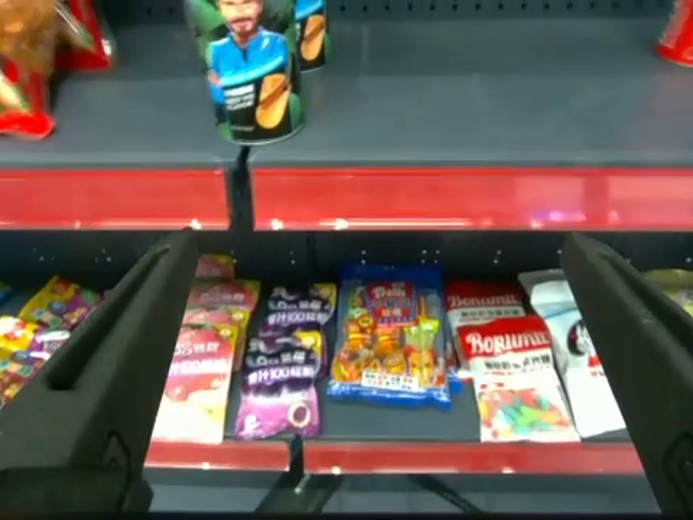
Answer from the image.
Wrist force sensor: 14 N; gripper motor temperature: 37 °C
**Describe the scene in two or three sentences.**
Two dark store shelves with red front edges hold packaged snacks. The lower shelf has a row of colorful bags, and the upper one has canisters and some red packaging. Two dark gripper fingers reach in from the left and right sides.

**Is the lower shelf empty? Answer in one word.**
No

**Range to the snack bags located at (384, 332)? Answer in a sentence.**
Its depth is about 670 millimetres.

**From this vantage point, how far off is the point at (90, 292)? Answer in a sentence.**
I'd estimate 785 millimetres.

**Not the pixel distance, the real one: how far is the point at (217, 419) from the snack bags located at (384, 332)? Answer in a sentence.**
They're about 252 millimetres apart.

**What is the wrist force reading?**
The wrist force sensor reads 14 N.

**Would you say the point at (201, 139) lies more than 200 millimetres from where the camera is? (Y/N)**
Y.

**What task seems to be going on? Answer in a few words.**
Picking or restocking shelf items

